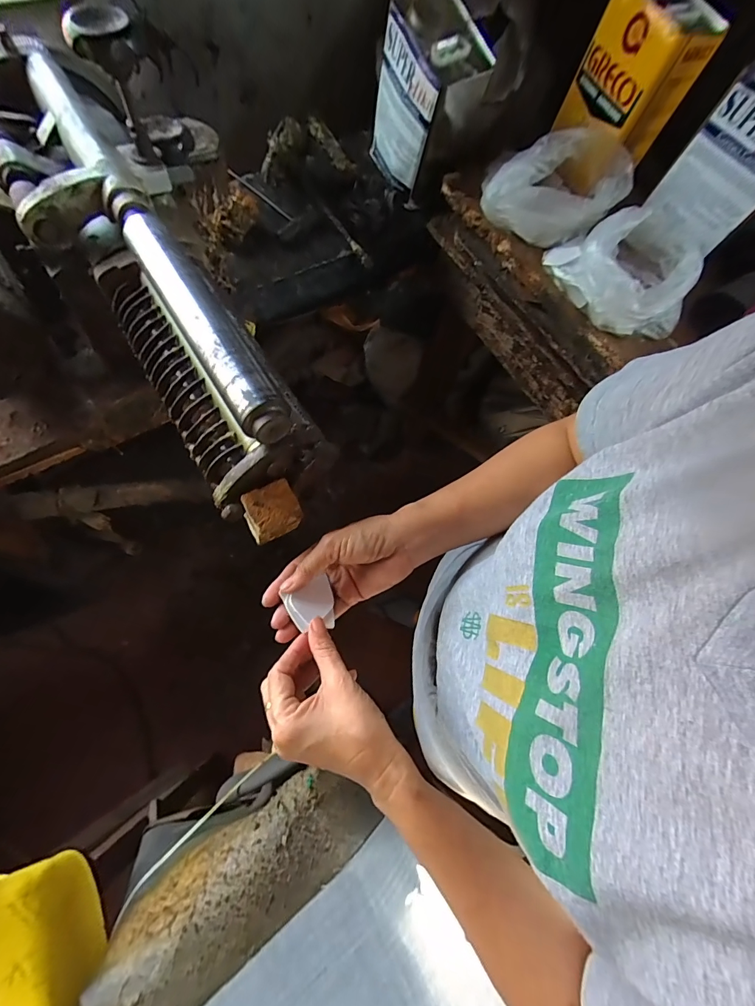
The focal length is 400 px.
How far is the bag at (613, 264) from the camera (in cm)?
64.2
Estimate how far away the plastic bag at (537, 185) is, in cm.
65.4
